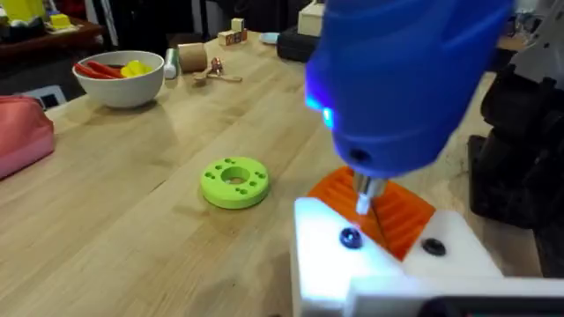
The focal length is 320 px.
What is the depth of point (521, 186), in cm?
42.6
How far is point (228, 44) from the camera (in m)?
0.929
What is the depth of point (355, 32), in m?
0.076
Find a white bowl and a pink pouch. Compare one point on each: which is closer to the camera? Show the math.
White bowl: at (119, 83), depth ≈ 52.6 cm
Pink pouch: at (21, 136), depth ≈ 43.4 cm
Depths: 43.4 < 52.6
Closer to the camera: pink pouch
